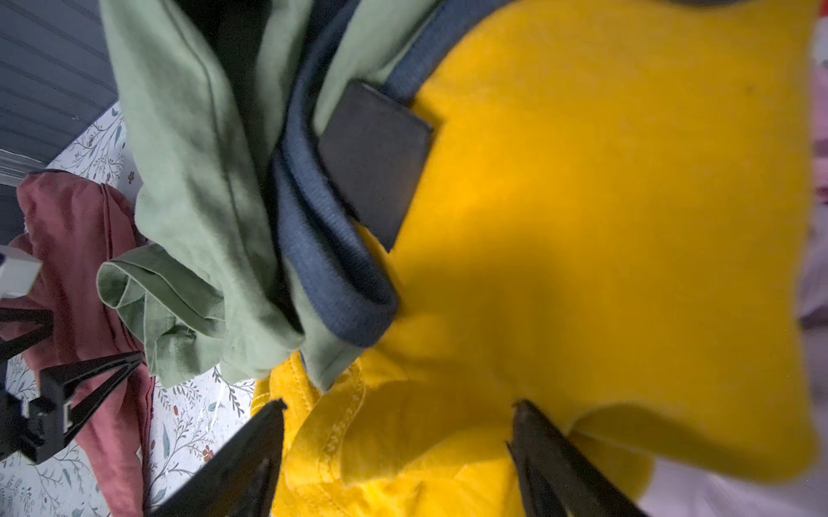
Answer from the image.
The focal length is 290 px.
Is the gripper going to be short of the cloth at [79, 214] even after moving 4.3 inches in the direction it points? (Y/N)
=> Y
Operator check: the yellow garment at [593, 259] left or right of TCP?
=> Right
Compute the lateral displacement of the cloth at [79, 214] from the center of the fingertips. Round it.
=> Left 14 inches
